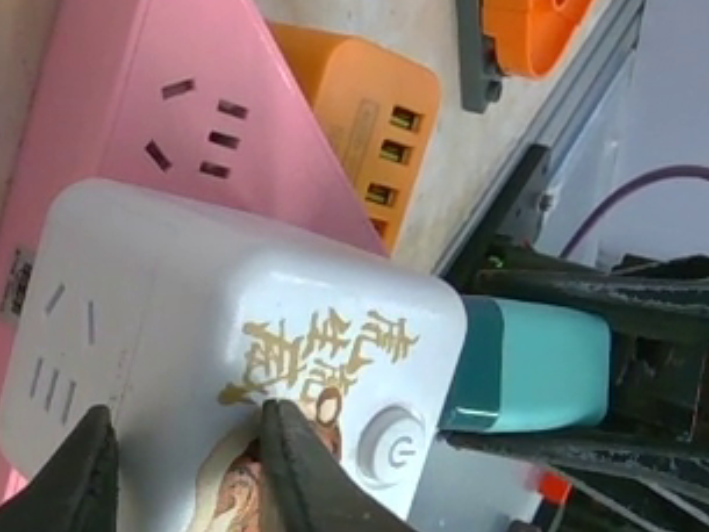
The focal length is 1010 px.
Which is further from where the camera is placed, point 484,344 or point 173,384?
point 484,344

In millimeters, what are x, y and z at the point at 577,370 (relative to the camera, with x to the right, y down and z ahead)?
(45, 22, 217)

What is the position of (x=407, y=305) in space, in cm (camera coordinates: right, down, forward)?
(0.8, 0.6, 16.0)

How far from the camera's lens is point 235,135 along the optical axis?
20.2cm

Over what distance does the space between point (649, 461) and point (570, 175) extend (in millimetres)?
505

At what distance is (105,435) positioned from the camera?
0.127 metres

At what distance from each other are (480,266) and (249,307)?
1.319ft

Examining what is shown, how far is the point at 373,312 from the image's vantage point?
15.5 centimetres

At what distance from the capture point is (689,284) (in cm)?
22.4

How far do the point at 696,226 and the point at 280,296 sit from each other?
76.0 cm

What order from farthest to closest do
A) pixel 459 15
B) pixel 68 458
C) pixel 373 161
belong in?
pixel 459 15
pixel 373 161
pixel 68 458

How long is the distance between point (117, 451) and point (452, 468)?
20.82 inches

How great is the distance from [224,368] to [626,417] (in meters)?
0.128

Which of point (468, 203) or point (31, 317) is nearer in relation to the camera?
point (31, 317)

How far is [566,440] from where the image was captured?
21.9 centimetres

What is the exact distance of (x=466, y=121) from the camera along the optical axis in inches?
18.83

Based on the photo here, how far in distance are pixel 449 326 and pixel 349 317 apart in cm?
2.3

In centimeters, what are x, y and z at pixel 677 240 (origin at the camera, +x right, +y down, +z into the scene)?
(25.5, -1.9, 85.9)

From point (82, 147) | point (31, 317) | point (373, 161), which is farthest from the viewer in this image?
point (373, 161)

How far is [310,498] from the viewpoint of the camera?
106mm

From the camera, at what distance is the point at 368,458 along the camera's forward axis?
0.532ft

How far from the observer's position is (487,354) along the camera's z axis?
20.2cm
